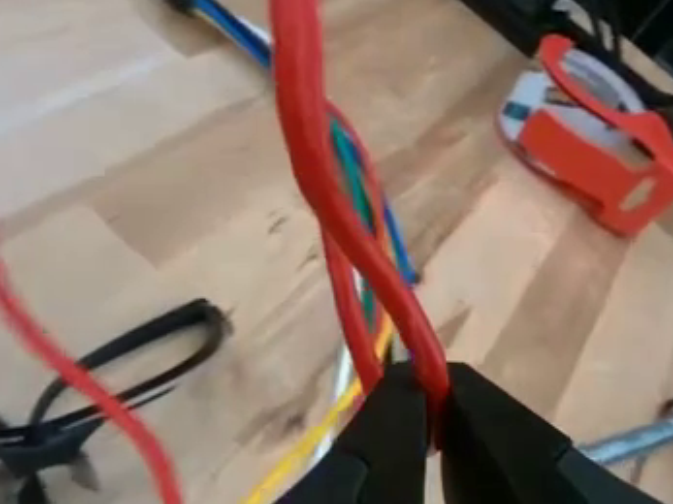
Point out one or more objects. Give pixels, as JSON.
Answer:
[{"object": "thin black wire", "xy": [150, 334]}, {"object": "red cord", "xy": [313, 144]}]

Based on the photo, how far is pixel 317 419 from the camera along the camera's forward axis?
0.810ft

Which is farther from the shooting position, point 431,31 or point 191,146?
point 431,31

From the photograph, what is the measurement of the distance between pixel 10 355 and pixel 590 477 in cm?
20.6

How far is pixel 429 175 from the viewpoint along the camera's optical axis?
372 mm

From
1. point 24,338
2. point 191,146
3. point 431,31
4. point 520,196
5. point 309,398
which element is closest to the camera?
point 24,338

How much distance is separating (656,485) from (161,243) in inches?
10.30

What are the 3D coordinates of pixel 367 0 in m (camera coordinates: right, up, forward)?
(0.023, 0.182, 0.465)

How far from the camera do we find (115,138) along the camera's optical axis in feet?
0.959

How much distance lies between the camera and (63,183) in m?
0.267

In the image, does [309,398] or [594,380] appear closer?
[309,398]

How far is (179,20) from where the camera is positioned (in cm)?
36.3

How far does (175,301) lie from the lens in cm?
25.4

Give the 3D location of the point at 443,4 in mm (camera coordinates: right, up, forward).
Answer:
(86, 198, 512)

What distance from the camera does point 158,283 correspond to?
0.255 meters

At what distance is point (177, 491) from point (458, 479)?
0.153m

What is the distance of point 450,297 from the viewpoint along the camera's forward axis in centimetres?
31.8

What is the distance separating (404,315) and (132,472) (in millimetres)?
153
